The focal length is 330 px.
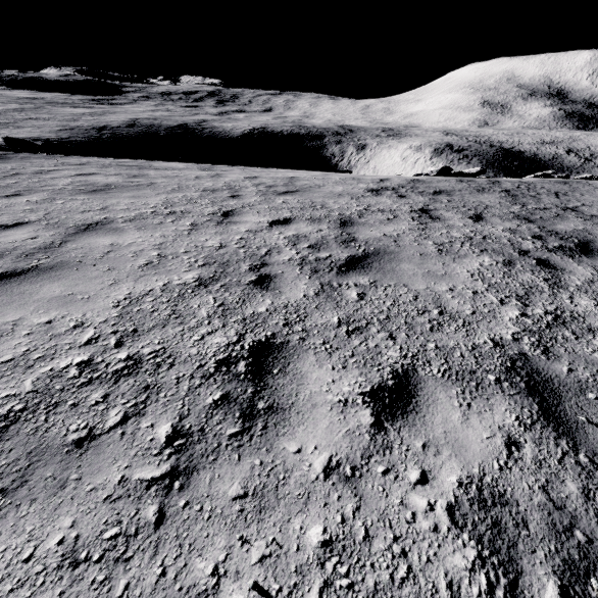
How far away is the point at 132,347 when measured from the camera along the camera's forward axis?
264 cm

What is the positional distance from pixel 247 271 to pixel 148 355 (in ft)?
5.52

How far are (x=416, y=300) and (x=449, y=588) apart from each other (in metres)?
2.59

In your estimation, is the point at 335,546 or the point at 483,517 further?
the point at 483,517

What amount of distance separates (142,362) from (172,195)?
213 inches

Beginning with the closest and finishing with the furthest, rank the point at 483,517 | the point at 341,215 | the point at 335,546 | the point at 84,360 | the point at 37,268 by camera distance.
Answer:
the point at 335,546
the point at 483,517
the point at 84,360
the point at 37,268
the point at 341,215

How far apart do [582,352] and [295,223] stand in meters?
4.22

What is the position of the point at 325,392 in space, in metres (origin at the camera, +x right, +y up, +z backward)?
(0.19, -0.67, -2.33)

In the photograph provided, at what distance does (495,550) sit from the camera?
5.01 feet

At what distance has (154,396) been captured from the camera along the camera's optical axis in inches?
87.2

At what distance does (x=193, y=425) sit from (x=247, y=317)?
1.24m

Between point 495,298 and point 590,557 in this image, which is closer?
point 590,557

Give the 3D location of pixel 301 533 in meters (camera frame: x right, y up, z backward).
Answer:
(0.01, -1.12, -1.55)

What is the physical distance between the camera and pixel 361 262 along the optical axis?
14.4 feet

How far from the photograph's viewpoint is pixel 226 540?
4.93 ft

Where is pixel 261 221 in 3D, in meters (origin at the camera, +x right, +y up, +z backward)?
(-0.65, 1.34, -5.71)

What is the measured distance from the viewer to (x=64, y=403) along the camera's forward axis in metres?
2.12

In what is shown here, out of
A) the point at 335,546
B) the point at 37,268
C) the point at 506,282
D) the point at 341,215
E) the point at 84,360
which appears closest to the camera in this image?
the point at 335,546

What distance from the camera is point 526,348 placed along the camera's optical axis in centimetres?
293

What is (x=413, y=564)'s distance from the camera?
146 centimetres

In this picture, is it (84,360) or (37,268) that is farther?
(37,268)

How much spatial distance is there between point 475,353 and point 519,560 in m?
1.60

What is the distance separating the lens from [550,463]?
1941 mm
